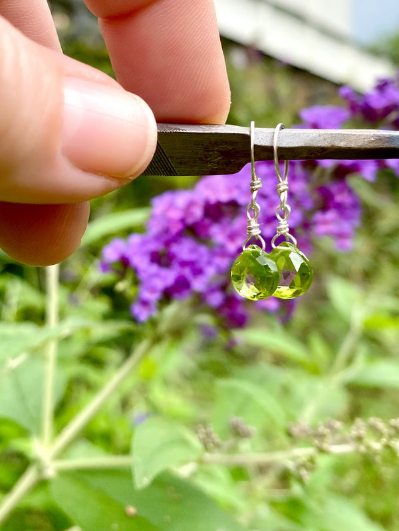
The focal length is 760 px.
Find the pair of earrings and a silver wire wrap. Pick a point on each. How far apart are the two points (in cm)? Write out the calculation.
Pair of earrings: at (282, 257), depth: about 11.2 cm
Silver wire wrap: at (253, 203), depth: about 11.2 cm
Offset across the image: about 0.9 cm
Depth offset = 11.2 - 11.2 = 0.0 cm
Distance = sqrt(offset across the image^2 + depth offset^2) = sqrt(0.9^2 + 0.0^2) = 0.9 cm
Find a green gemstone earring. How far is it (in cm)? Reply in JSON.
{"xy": [253, 255], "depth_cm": 11.1}
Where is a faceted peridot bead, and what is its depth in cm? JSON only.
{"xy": [291, 271], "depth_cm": 11.1}
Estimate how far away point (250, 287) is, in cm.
11.0
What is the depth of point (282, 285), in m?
0.11
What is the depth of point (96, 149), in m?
0.10
